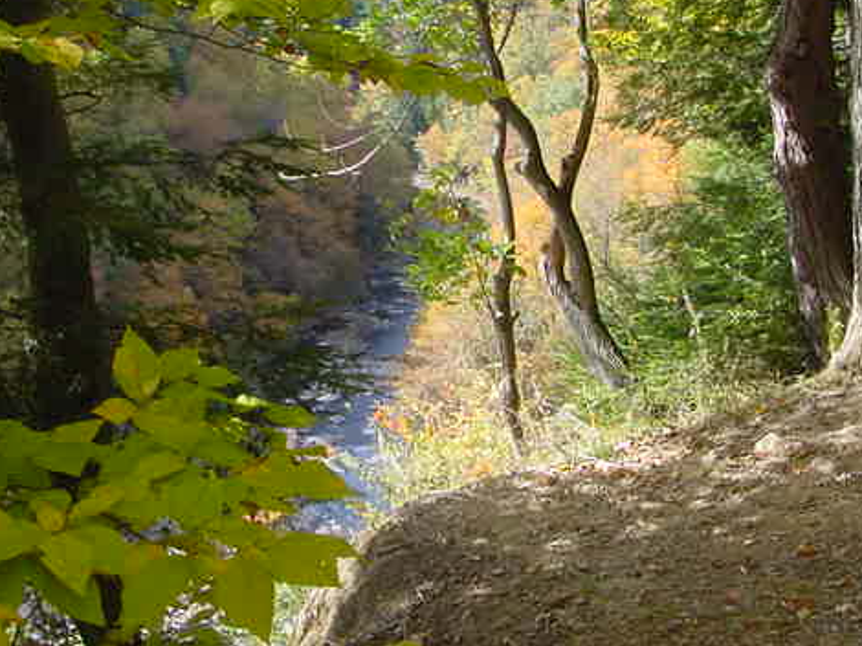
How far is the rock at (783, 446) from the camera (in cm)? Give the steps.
Edge pixels: (754, 443), (804, 454)
Actual size ~ 26.5 cm
Size in the image = sqrt((804 - 754)**2 + (454 - 443)**2) = 51 px
Focal length ~ 850 px
Depth = focal length * actual size / size in the image = 850 * 26.5 / 51 = 441.7 cm
